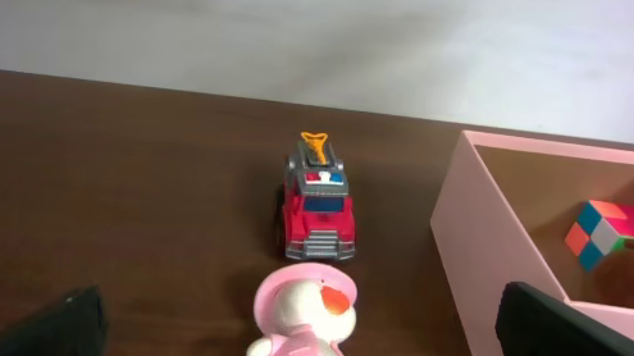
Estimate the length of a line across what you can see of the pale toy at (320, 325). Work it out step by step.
Physical size ≈ 5.8 cm
Edge pixels: (259, 325), (354, 325)
Size in pixels = 354 − 259 = 95 px
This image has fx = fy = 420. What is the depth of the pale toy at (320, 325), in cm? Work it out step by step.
Distance from the camera = focal length × physical size / size in pixels = 420 × 5.8 / 95 = 25.6 cm
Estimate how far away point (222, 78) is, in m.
0.617
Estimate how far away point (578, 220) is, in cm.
38.5
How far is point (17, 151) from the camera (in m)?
0.440
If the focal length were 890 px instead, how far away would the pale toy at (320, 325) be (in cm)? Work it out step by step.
Distance from the camera = focal length × physical size / size in pixels = 890 × 5.8 / 95 = 54.3 cm
